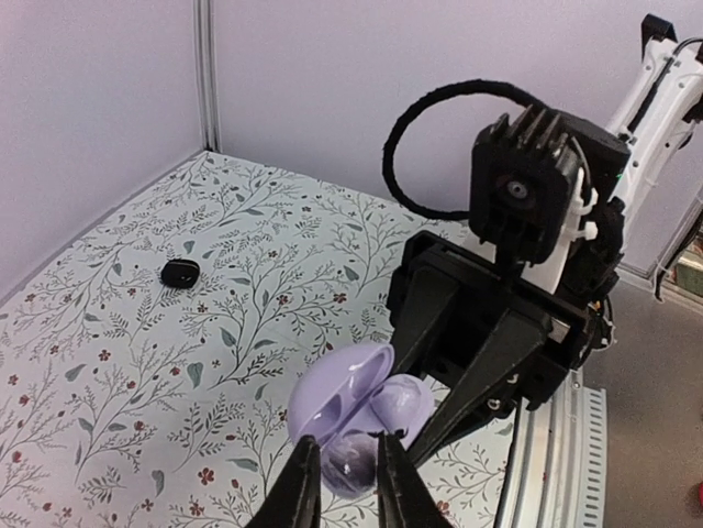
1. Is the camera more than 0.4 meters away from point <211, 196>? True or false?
True
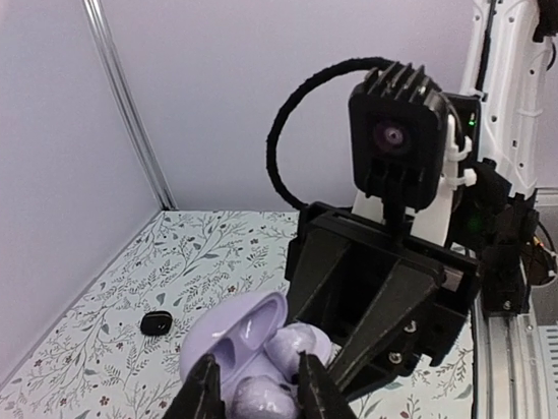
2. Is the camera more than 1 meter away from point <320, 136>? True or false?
False
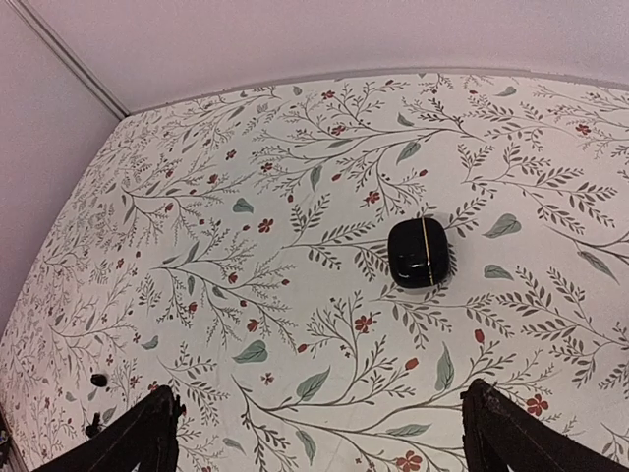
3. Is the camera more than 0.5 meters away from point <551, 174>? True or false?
False
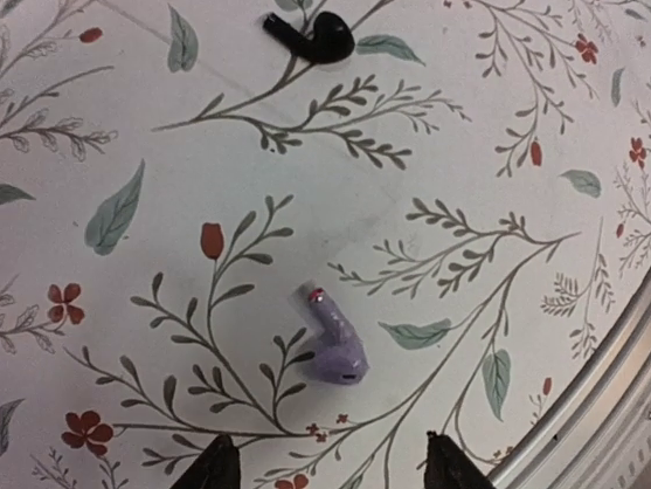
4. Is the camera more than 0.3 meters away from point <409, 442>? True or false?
False
